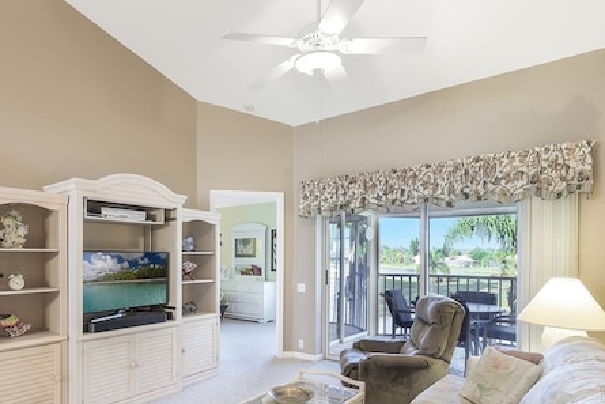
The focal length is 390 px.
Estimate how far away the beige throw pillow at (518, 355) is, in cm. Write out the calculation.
Endpoints: (491, 347), (543, 358)
Physical size ≈ 36.0 cm
Apparent size = √((543 - 491)² + (358 - 347)²) = 53 px
Distance from the camera = focal length · physical size / apparent size = 390 · 36.0 / 53 = 264.9 cm
